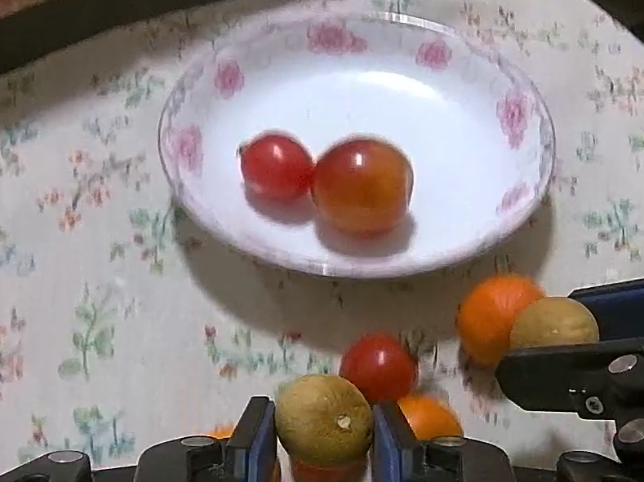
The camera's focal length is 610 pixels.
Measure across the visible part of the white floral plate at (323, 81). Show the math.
Real span ≈ 17.6 cm
Opposite edges: (159, 135), (553, 154)
Apparent span = √((553 − 159)² + (154 − 135)²) = 394 px
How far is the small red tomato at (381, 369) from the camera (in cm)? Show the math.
Real span ≈ 2.6 cm
Opposite edges: (354, 342), (407, 395)
Apparent span = √((407 − 354)² + (395 − 342)²) = 75 px
Distance from the camera = focal length × real span / apparent span = 610 × 2.6 / 75 = 21.1 cm
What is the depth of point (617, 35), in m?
0.37
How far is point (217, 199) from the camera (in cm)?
26.0
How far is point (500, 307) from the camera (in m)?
0.21
